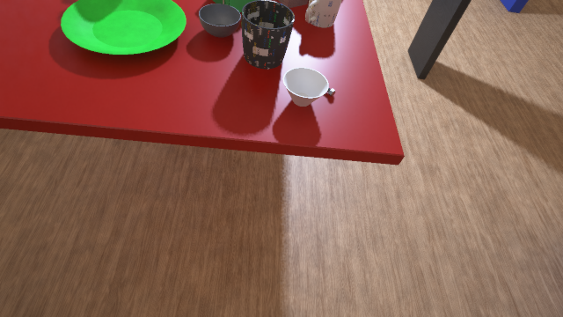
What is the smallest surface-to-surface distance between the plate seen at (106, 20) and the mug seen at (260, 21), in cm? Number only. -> 12.1
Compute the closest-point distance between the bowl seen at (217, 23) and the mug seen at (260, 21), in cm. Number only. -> 3.1
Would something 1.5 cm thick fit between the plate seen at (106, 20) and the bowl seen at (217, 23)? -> yes
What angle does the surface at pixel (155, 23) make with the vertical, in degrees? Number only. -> 89
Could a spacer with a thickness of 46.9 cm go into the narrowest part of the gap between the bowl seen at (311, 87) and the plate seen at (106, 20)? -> no
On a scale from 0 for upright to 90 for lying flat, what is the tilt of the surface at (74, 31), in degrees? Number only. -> 65
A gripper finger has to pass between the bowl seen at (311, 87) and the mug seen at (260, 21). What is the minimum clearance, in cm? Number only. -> 5.5
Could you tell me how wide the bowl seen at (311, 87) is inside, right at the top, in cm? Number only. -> 7.9
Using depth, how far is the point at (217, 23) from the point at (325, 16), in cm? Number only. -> 24.6
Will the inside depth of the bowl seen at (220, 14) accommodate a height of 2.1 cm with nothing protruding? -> yes
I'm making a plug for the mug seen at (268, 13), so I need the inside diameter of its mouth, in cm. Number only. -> 9.4
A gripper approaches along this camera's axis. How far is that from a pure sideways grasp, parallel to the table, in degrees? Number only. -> 52
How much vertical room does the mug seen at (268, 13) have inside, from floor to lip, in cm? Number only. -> 9.2
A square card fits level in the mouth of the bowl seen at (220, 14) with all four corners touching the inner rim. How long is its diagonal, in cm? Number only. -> 8.4
